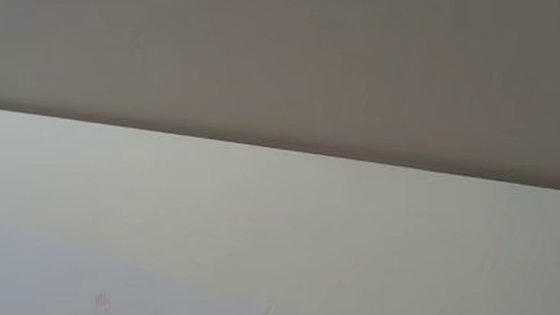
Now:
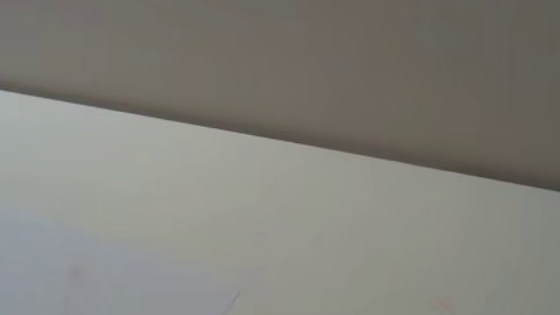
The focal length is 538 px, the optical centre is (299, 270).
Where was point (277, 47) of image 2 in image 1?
[293, 57]
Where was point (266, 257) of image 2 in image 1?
[291, 276]
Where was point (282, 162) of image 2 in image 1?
[302, 175]
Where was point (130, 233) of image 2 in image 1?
[153, 257]
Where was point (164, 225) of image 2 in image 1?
[186, 247]
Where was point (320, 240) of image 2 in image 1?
[346, 256]
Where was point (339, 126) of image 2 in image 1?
[359, 134]
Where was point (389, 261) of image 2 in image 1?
[417, 275]
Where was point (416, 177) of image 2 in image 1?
[439, 186]
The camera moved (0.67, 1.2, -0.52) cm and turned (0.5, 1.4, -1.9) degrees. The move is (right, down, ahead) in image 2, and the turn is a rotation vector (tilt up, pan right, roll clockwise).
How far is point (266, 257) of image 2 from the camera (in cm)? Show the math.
In image 1: (291, 276)
Lens distortion: small
Without the rotation = (291, 276) rotated by (-0.5, -1.4, 1.9) degrees = (278, 280)
Shift in y = 280 - 257 = 23 px
Pixels from centre = 280 - 270 = 10 px
Depth = (focal length × move down - pixels from centre × move ahead) / shift = (538 × 1.2 - 10 × (-0.52)) / 23 = (645.6 - (-5.2)) / 23 = 650.8 / 23 = 28.3 cm
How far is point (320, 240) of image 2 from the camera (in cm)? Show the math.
In image 1: (346, 256)
Lens distortion: small
Without the rotation = (346, 256) rotated by (-0.5, -1.4, 1.9) degrees = (333, 262)
Shift in y = 262 - 240 = 22 px
Pixels from centre = 262 - 270 = -8 px
Depth = (focal length × move down - pixels from centre × move ahead) / shift = (538 × 1.2 - (-8) × (-0.52)) / 22 = (645.6 - 4.16) / 22 = 641.44 / 22 = 29.2 cm
